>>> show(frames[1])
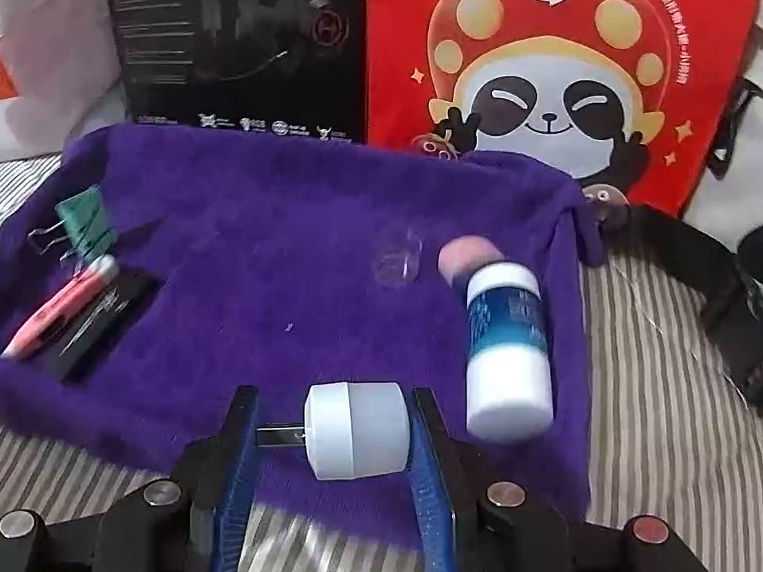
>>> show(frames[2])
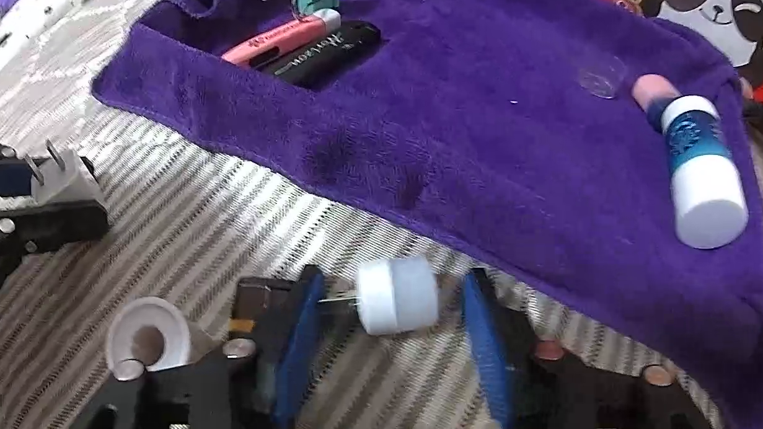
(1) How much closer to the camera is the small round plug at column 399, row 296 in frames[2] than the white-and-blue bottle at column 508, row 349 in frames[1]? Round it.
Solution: 3 inches
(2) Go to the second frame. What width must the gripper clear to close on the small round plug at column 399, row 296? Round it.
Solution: about 1 inch
